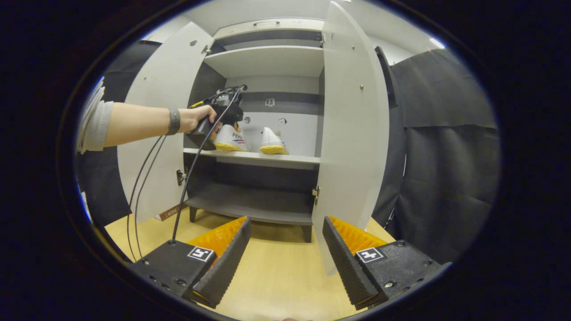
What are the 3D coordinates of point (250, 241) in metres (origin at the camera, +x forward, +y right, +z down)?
(0.404, -0.124, 0.298)

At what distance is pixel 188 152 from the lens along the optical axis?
0.405 metres

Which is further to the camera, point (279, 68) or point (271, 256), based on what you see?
point (279, 68)

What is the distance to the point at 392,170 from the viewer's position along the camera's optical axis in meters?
0.854

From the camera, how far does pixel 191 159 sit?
45.2 cm

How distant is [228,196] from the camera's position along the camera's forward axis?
49.7 centimetres

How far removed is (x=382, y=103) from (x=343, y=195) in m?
0.155

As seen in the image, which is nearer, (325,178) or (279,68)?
(325,178)

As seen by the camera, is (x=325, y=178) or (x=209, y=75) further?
(x=209, y=75)

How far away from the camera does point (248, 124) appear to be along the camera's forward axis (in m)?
0.626

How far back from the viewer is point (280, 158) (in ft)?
1.280

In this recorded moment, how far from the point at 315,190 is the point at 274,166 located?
28.7 centimetres

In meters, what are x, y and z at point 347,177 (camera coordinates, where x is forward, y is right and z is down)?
(0.194, 0.089, 0.023)

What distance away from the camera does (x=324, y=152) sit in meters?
0.343

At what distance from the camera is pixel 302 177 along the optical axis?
0.631 metres

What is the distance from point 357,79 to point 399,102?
1072mm

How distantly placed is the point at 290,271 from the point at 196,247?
13.87 inches

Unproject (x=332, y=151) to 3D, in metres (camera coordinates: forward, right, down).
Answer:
(0.282, 0.093, -0.028)

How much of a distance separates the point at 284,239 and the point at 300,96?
67.6cm

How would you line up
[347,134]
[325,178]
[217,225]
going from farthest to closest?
[217,225], [325,178], [347,134]

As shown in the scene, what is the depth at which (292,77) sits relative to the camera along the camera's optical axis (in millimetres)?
572

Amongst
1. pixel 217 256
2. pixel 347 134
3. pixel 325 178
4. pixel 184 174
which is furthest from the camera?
pixel 184 174

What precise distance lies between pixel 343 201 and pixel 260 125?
1.785ft
